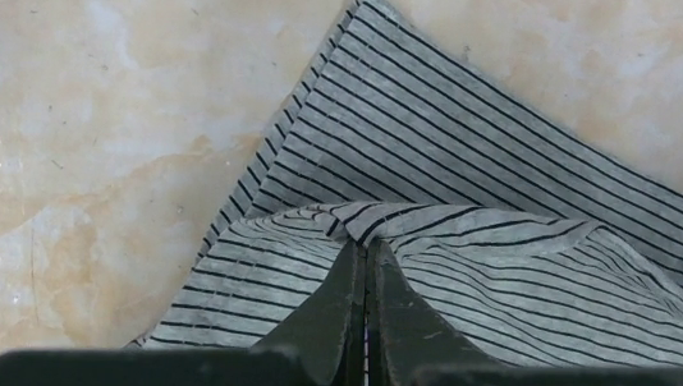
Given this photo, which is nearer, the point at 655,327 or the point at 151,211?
the point at 151,211

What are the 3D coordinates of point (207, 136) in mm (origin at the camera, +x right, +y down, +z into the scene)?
(-50, -21, 208)

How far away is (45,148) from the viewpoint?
0.199 m

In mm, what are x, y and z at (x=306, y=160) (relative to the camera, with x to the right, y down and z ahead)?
(-13, -13, 214)

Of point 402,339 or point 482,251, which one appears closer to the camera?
point 402,339

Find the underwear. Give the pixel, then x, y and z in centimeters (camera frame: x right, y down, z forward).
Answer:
(481, 152), at (5.8, -1.7, 22.6)

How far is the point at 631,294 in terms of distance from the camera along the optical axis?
0.241m

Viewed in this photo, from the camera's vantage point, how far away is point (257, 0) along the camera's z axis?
0.206m

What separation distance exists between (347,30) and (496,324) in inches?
5.33

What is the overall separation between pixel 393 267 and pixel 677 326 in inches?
7.58

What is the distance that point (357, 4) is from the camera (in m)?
0.209

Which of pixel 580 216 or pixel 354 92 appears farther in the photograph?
pixel 580 216

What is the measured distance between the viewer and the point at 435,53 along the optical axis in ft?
0.702

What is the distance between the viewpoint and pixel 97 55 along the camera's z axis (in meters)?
0.199

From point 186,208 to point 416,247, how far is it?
9.0 centimetres

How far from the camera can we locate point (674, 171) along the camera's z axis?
0.245 m

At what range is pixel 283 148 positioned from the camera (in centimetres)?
21.1
